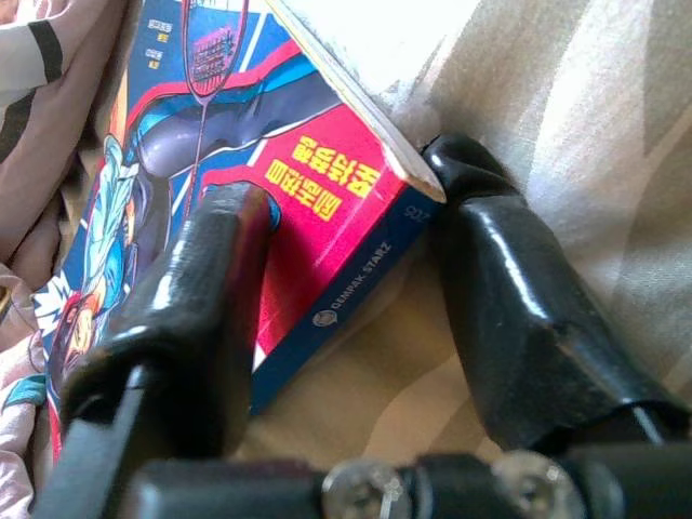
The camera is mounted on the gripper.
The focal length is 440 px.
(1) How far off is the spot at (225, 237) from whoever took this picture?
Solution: Close to 6.9 cm.
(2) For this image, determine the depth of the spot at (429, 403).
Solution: The spot at (429, 403) sits about 9.3 cm away.
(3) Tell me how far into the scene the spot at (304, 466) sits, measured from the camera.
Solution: It's about 5.2 cm away.
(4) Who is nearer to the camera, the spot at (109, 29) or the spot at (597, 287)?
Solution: That's the spot at (597, 287).
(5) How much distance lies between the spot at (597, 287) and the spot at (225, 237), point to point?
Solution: Straight line: 6.4 cm.
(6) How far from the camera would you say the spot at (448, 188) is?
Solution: Looks like 8.4 cm.
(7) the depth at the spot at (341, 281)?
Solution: Close to 8.9 cm.
